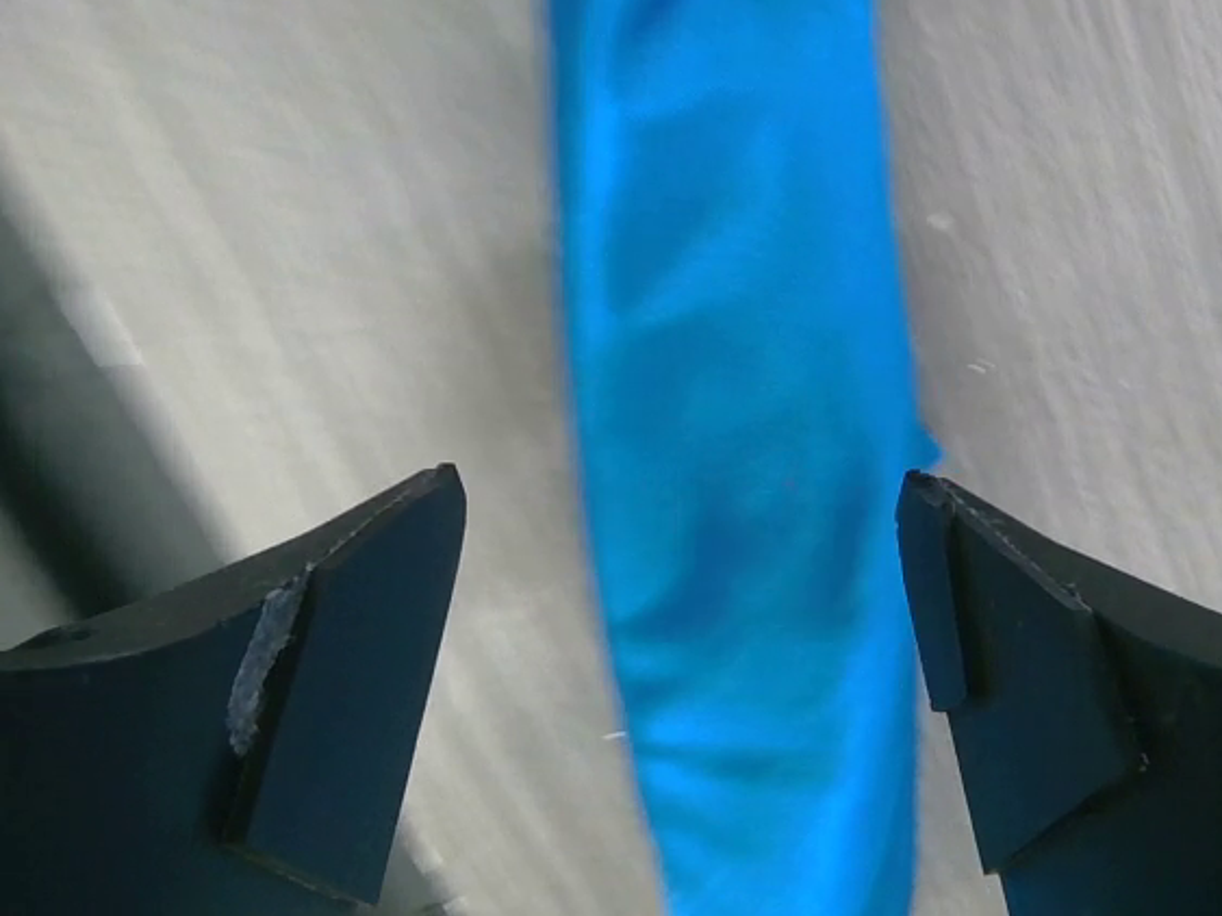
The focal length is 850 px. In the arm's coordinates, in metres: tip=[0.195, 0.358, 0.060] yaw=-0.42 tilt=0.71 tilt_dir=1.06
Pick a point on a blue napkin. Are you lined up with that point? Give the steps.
Blue napkin: at (734, 322)
Spot straight below the gripper: (671, 447)
Offset right in the image ≈ 0.014 m
Offset up in the image ≈ 0.028 m
Image right, in the arm's axes = (cos(yaw), sin(yaw)) = (cos(-0.42), sin(-0.42)) = (0.913, -0.408)
Image up, in the arm's axes = (-sin(yaw), cos(yaw)) = (0.408, 0.913)
Move = offset right × image right + offset up × image up = 0.014 × (0.913, -0.408) + 0.028 × (0.408, 0.913) = (0.024, 0.020) m
Goal = tip + move = (0.195, 0.358) + (0.024, 0.020) = (0.219, 0.378) m
Length of the move = √(0.024² + 0.020²) = 0.031 m
Lined up (within 0.02 m)? 0.031 ≥ 0.02, so no
